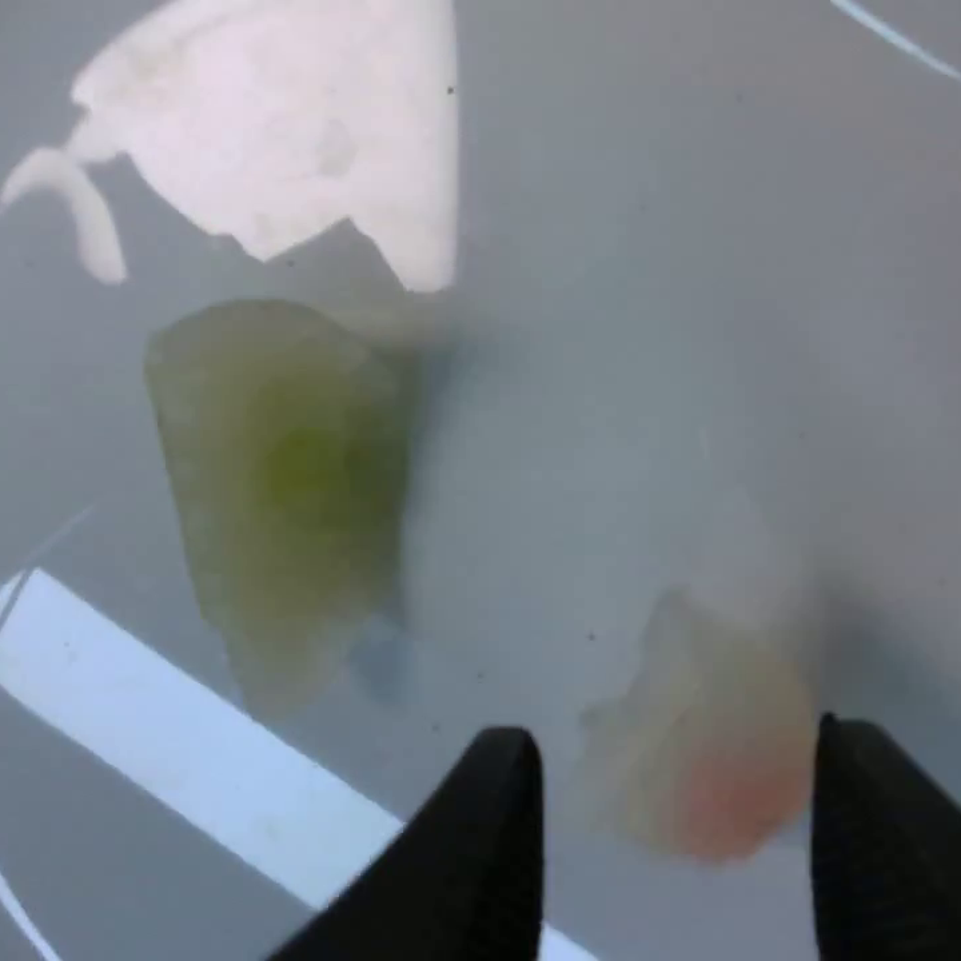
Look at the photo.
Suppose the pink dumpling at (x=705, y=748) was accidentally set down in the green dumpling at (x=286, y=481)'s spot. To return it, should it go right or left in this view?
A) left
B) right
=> B
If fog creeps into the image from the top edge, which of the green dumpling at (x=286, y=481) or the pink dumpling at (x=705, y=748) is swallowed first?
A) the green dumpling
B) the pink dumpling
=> A
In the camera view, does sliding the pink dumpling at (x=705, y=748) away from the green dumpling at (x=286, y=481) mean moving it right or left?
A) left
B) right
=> B
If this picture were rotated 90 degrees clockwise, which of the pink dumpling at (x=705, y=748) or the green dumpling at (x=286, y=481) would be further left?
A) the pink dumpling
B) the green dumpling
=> A
